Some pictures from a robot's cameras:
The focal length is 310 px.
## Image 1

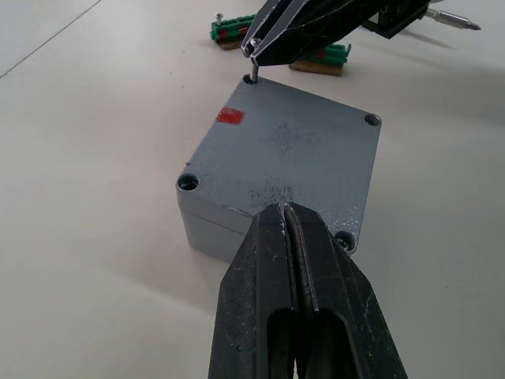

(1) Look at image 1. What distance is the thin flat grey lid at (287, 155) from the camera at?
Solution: Looks like 4.9 inches.
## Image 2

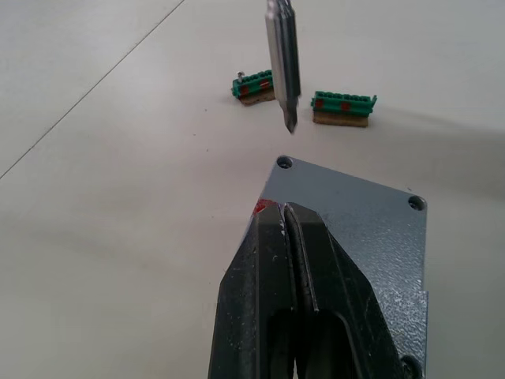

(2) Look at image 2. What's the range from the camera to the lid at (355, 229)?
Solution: It's 4.7 inches away.
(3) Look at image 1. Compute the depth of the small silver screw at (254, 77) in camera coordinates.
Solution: That's 5.6 inches.
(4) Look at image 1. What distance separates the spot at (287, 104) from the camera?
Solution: About 5.4 inches.
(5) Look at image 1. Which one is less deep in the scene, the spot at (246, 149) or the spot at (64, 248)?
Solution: Going with the spot at (246, 149).
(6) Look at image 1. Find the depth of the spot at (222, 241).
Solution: The spot at (222, 241) sits about 5.2 inches away.
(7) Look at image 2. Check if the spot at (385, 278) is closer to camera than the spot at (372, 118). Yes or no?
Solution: yes
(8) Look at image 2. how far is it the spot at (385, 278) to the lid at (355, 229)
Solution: Around 0.8 inches.
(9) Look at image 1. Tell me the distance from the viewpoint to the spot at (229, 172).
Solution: It's 4.6 inches away.
